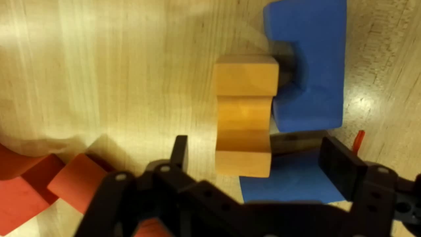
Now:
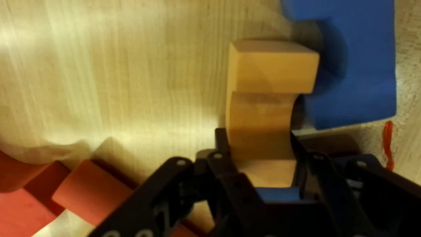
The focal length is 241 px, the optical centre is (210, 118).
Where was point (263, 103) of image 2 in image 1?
[244, 108]
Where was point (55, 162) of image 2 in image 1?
[50, 154]
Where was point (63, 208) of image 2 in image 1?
[57, 197]
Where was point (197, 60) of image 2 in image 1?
[190, 69]
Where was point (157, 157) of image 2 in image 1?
[147, 153]
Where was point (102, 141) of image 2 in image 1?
[97, 137]
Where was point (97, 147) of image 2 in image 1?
[93, 142]
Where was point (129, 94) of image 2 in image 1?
[127, 95]
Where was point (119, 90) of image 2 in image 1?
[119, 91]
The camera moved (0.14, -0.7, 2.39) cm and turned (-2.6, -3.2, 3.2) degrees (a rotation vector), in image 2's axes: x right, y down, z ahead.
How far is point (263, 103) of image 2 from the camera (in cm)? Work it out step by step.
Match in image 1: (244, 108)
Lens distortion: small
Corrected for the turn = (244, 108) rotated by (2.6, 3.2, -3.2) degrees = (257, 95)
Disparity in y = 95 - 103 = -8 px, too small to triangulate
Depth by eye ~ 13.7 cm
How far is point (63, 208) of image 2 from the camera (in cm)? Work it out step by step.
Match in image 1: (57, 197)
Lens distortion: small
Corrected for the turn = (57, 197) rotated by (2.6, 3.2, -3.2) degrees = (81, 190)
Disparity in x = 81 - 63 = 18 px
Pixels from centre = 81 - 210 = -129 px
Depth = (focal length * move right - pixels from centre * move ahead) / disparity = (241 * 0.14 - (-129) * 2.39) / 18 = (33.74 - (-308.31)) / 18 = 342.05 / 18 = 19.0 cm
